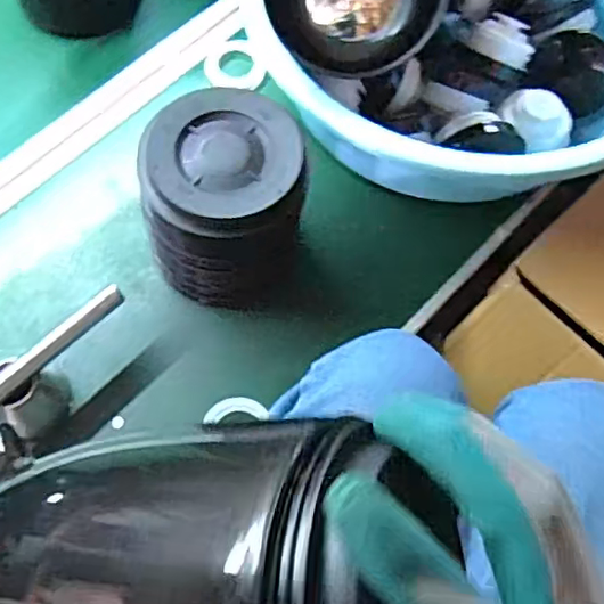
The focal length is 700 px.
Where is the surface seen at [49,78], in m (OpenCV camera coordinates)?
(-0.281, -0.249, 0.734)

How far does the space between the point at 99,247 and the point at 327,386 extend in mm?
256

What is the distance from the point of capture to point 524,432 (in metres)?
0.452

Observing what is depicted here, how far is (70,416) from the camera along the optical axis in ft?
1.803

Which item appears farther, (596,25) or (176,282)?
(596,25)

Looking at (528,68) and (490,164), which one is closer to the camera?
(490,164)

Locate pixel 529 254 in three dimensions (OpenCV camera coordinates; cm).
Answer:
(18.5, -4.1, 59.0)

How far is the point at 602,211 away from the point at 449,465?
444mm

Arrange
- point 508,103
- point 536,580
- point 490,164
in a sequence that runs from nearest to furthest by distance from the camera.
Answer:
point 536,580
point 490,164
point 508,103

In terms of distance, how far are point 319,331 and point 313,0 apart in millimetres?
269

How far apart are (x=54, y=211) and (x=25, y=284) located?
8.1 cm

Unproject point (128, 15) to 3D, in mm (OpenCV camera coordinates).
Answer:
(-192, -317, 730)

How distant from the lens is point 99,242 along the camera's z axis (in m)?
0.602

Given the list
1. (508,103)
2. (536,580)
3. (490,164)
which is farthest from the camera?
(508,103)

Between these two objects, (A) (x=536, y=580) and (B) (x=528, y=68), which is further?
(B) (x=528, y=68)

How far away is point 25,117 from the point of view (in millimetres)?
717

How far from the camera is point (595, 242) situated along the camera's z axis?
601mm

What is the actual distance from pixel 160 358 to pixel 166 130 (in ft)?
0.635

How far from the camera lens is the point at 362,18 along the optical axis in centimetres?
49.7

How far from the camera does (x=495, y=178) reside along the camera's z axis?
55.8cm

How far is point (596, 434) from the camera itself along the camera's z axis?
0.431 meters

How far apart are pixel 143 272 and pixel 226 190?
160 mm

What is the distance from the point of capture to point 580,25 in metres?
0.653
